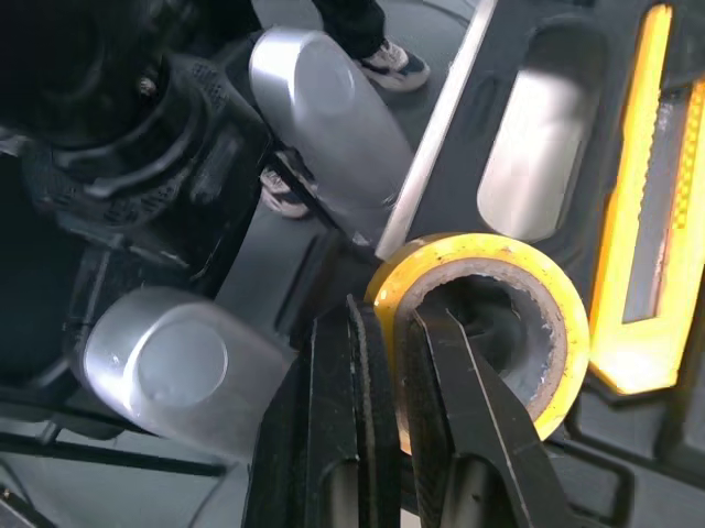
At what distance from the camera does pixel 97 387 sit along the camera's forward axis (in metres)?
0.274

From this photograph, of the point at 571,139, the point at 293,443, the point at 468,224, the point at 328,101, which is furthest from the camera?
the point at 328,101

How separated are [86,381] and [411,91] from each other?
0.916 metres

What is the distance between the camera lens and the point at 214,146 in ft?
0.925

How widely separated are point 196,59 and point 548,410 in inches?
11.98

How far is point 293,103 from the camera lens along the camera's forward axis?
326 mm

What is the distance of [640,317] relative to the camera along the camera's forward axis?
0.117 metres

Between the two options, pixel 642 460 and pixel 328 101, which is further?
pixel 328 101

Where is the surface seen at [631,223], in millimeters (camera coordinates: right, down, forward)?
(81, -14, 123)

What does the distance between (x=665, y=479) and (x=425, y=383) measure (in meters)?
0.081

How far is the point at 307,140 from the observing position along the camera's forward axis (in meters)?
0.346

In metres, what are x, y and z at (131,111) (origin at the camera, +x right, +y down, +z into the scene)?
(-0.118, -0.085, 0.230)

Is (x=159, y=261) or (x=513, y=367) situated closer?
(x=513, y=367)

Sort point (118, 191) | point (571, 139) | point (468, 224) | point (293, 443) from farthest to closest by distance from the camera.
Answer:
point (118, 191), point (571, 139), point (468, 224), point (293, 443)

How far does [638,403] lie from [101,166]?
0.881 feet

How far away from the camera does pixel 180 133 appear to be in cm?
25.8

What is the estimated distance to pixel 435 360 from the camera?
7.2cm

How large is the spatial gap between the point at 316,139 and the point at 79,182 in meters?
0.169

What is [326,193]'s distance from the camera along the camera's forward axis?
0.406 meters

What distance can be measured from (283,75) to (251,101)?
0.107 feet

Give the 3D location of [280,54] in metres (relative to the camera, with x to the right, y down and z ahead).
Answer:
(-0.054, -0.164, 0.324)

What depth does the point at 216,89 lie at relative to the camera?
288 mm

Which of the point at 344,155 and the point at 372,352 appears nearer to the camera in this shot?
the point at 372,352
